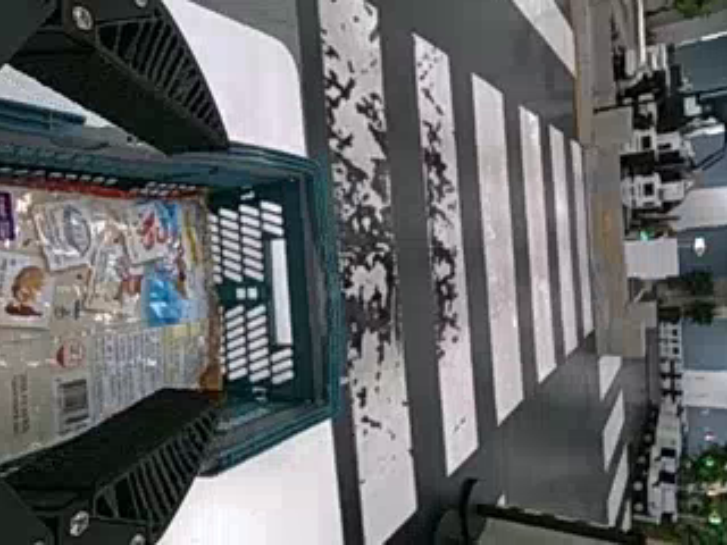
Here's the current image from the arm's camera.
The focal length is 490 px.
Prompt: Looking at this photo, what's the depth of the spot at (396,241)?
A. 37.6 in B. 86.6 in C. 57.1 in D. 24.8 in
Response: B

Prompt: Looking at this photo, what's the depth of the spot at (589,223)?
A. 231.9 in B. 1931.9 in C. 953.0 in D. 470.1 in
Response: A

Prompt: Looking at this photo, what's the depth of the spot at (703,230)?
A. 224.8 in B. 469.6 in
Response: B

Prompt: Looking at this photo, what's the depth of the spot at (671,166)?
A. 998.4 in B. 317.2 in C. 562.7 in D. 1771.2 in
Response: B

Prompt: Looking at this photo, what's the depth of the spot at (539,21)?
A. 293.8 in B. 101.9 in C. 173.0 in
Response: C

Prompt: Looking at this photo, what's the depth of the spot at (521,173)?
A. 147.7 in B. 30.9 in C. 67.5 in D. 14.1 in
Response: A

